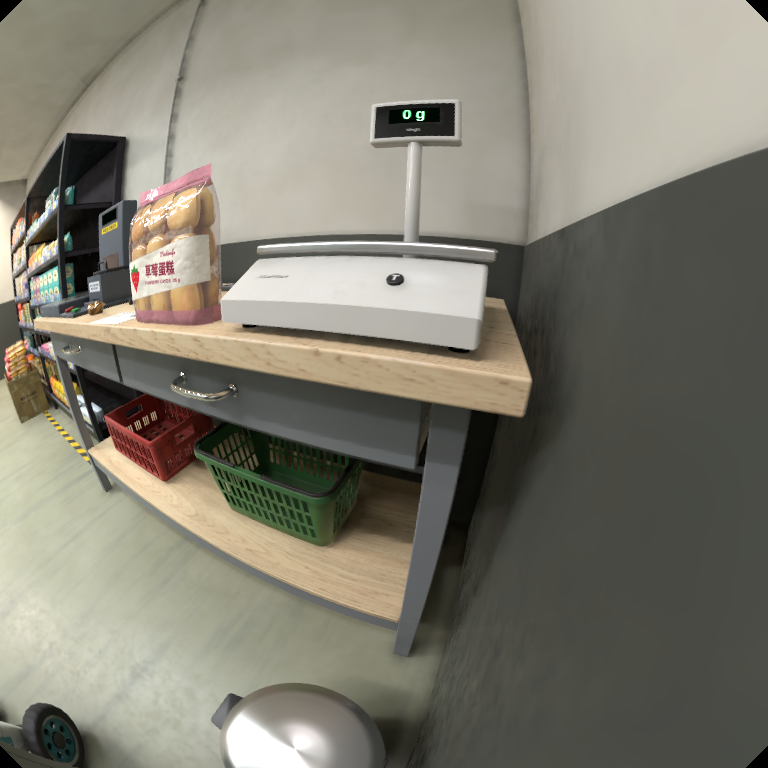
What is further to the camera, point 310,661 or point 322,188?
point 322,188

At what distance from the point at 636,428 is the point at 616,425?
1.03 inches

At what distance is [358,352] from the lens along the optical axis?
28.9 centimetres

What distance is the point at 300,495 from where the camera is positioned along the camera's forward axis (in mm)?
622

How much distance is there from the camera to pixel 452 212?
755mm

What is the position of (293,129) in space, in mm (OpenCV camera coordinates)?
(-295, -829, 774)

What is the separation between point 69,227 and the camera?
1.21 metres

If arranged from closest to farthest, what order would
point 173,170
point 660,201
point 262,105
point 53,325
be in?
point 660,201 < point 53,325 < point 262,105 < point 173,170

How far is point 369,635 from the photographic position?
2.323 ft

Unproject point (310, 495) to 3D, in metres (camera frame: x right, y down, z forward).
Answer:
(-0.151, 0.228, 0.613)

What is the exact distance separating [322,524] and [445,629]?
0.51m

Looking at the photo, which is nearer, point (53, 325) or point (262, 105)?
point (53, 325)

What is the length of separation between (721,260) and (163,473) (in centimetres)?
123.7

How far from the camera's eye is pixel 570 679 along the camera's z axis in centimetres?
9.5

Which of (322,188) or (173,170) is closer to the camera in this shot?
(322,188)

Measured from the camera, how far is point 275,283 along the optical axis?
338 millimetres

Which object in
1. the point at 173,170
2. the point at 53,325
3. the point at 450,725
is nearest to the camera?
the point at 450,725

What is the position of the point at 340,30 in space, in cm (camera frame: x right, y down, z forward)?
(-14.5, -117.9, 57.6)

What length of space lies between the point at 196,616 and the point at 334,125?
156.0 centimetres

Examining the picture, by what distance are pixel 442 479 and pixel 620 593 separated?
0.29 m

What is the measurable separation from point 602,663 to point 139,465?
132.6cm

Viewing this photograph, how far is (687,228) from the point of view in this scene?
0.265 ft

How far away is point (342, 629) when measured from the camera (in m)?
0.72
